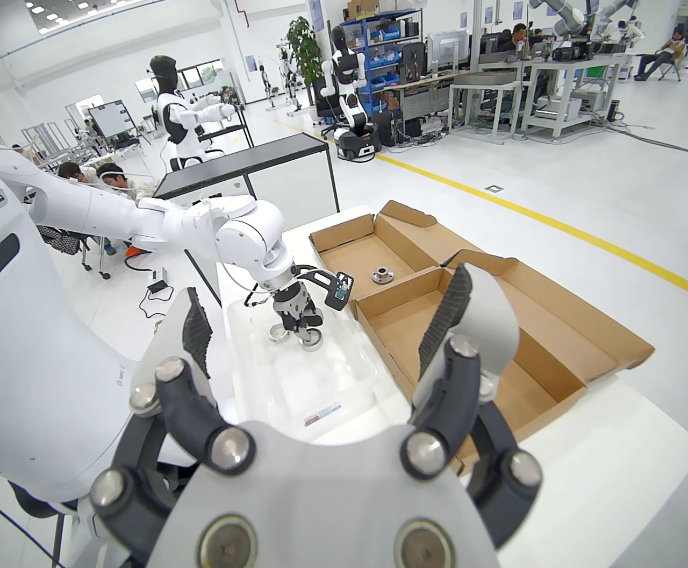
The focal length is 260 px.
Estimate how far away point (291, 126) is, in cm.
447.7
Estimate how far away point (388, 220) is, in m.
0.766
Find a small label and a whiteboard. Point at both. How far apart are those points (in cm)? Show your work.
Small label: pixel (335, 407), depth: about 44.4 cm
Whiteboard: pixel (113, 119), depth: about 406.0 cm
Offset across the image: about 454.4 cm
Depth offset = 406.0 - 44.4 = 361.6 cm
Total distance = sqrt(offset across the image^2 + depth offset^2) = sqrt(454.4^2 + 361.6^2) = 580.7 cm
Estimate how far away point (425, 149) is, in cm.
357.8
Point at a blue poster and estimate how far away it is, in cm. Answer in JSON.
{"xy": [319, 22], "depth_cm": 431.0}
